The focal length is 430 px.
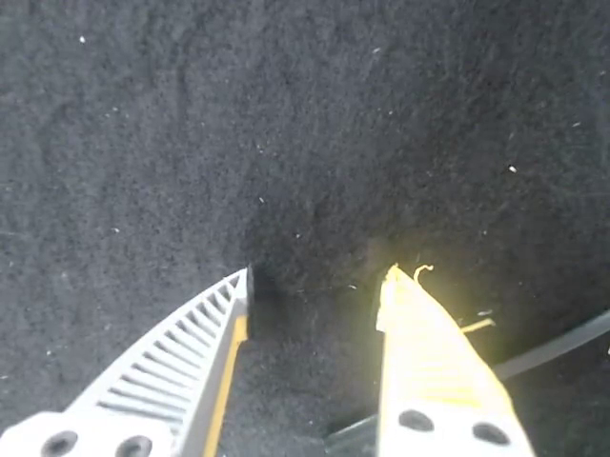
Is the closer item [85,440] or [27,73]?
[85,440]

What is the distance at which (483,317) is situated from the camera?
12.1cm

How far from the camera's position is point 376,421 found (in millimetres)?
127

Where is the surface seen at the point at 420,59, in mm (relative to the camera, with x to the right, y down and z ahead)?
(31, -40, 108)

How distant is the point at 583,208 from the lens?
0.114 m

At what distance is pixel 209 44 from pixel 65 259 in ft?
0.232

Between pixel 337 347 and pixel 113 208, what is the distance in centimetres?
7.4

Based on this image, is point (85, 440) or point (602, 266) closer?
point (85, 440)

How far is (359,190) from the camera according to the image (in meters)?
0.115

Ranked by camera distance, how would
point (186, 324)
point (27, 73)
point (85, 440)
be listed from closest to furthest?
point (85, 440)
point (186, 324)
point (27, 73)

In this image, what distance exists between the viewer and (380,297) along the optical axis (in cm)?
11.7

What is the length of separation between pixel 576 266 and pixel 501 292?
0.020 metres

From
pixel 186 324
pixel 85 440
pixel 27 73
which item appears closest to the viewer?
pixel 85 440

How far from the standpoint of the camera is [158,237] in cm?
12.0

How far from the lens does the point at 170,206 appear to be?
118mm

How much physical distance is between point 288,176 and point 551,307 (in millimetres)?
81

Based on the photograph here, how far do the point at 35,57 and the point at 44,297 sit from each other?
6.5 cm

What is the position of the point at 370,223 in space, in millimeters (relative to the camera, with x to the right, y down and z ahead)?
(21, 0, 117)

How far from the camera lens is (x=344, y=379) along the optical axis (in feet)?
0.415

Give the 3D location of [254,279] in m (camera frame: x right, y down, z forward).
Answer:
(-0.011, 0.016, 0.121)

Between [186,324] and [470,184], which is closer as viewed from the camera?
[186,324]

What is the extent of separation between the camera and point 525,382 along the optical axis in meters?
0.124
